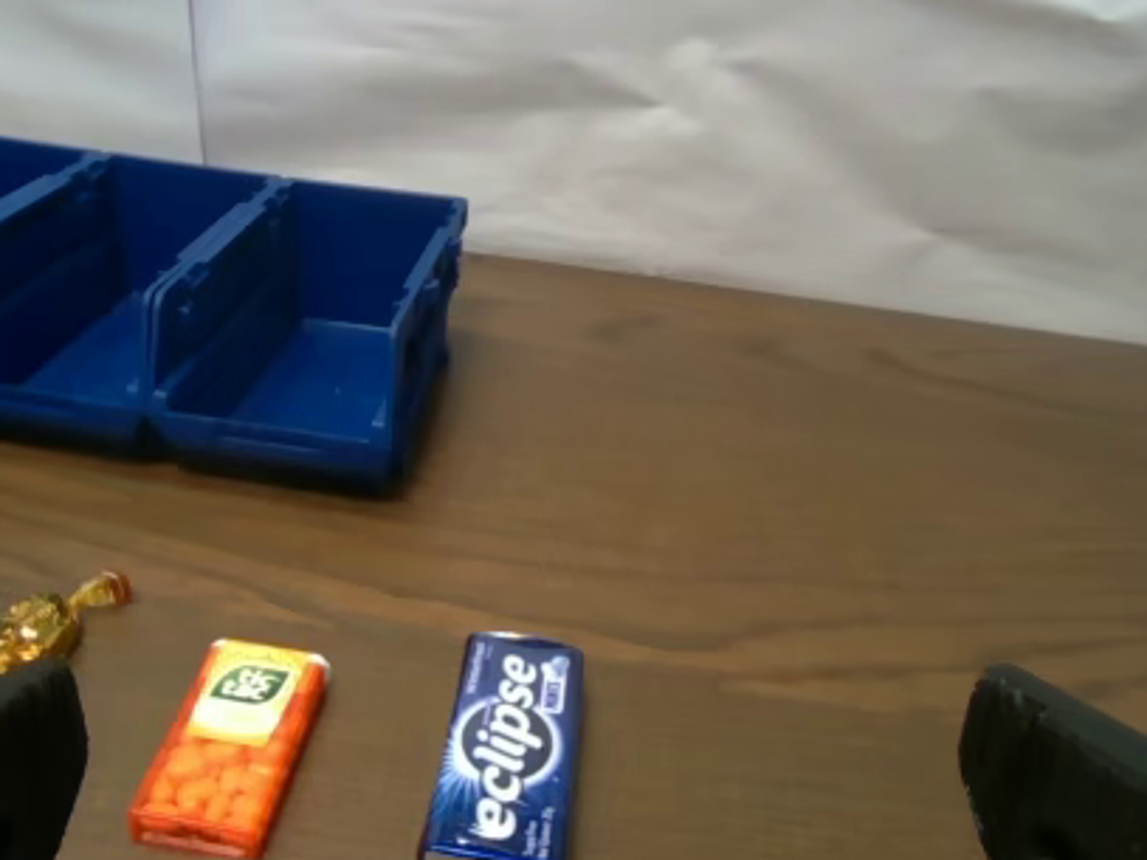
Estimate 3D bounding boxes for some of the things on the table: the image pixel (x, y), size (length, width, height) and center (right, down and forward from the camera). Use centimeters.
orange tic tac box: [224, 768], [5.8, 3.7, 1.7], [-9.9, 9.5, 27.2] cm

